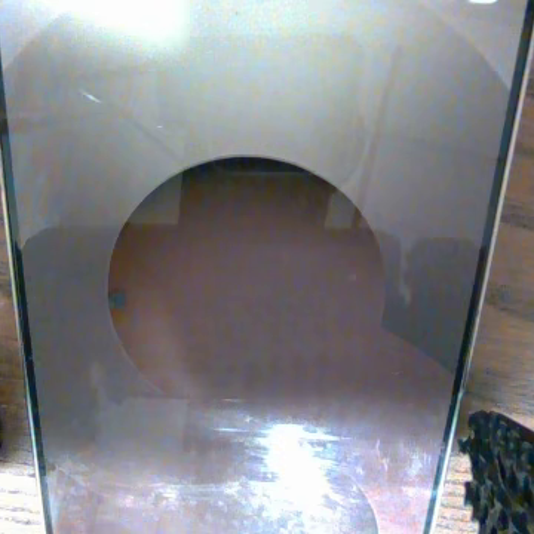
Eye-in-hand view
Q1. How far ahead of the fingertips, in the direction they point, is the phone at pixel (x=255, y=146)?
A1. 10mm.

Q2. What left-right and up-down translation of the end effector aligns it with the phone, leaving depth alone?
A2. Right: 3mm, up: 55mm.

